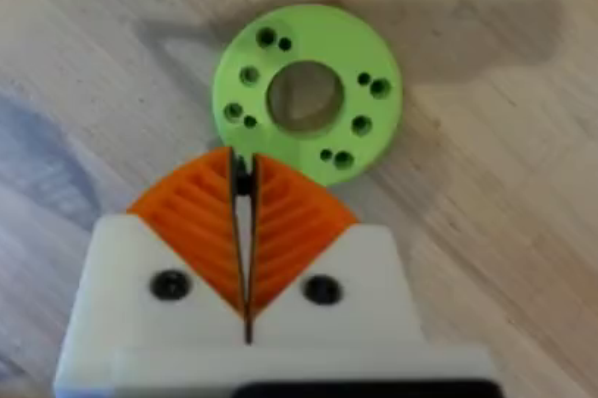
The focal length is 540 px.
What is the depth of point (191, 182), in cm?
17.4
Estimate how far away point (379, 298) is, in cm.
13.9
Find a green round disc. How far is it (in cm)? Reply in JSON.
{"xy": [309, 33], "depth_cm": 24.5}
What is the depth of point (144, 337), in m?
0.124
